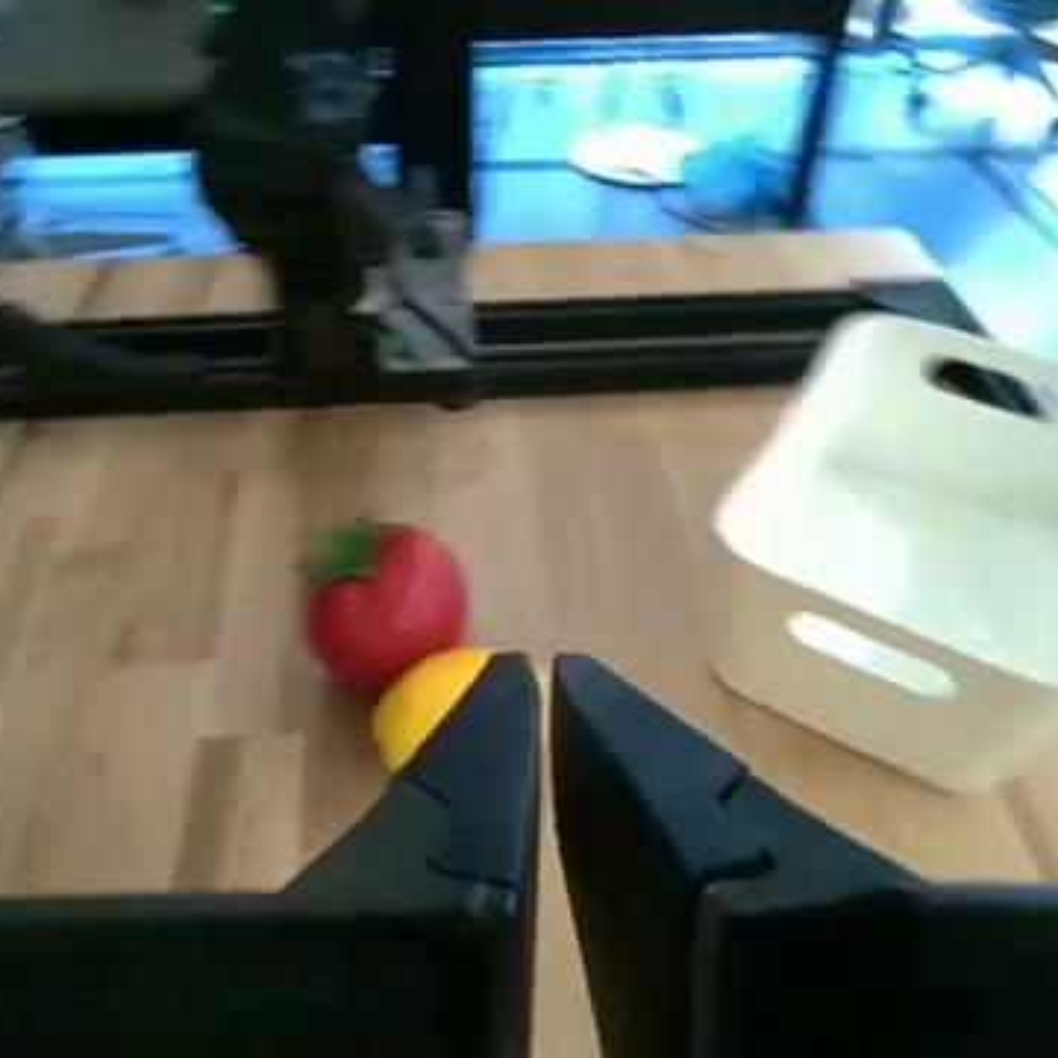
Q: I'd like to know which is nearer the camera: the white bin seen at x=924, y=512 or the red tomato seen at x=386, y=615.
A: The red tomato.
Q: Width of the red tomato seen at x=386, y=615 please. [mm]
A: ~64 millimeters.
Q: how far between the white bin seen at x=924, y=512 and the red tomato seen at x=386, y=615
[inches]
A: ~11.0 inches.
